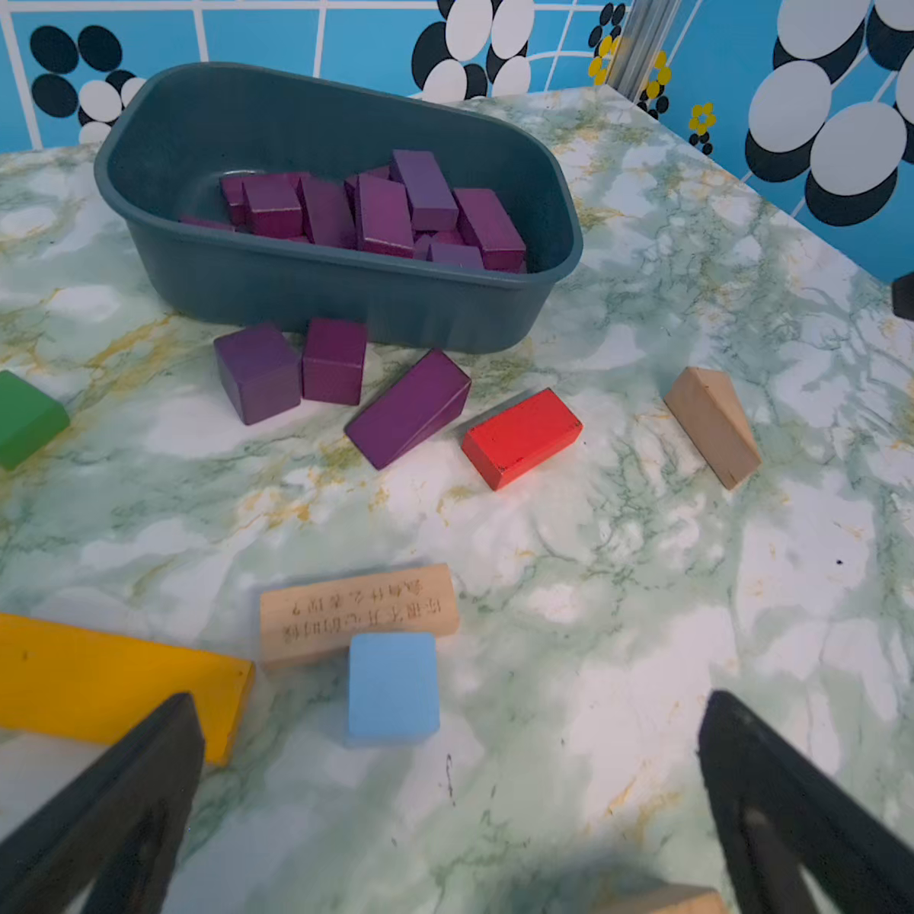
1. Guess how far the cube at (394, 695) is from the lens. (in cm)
17.3 cm
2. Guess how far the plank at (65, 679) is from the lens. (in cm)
16.6 cm
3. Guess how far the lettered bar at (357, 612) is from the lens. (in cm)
19.9 cm
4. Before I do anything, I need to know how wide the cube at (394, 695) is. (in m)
0.031 m
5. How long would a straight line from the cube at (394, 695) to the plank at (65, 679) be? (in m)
0.107 m
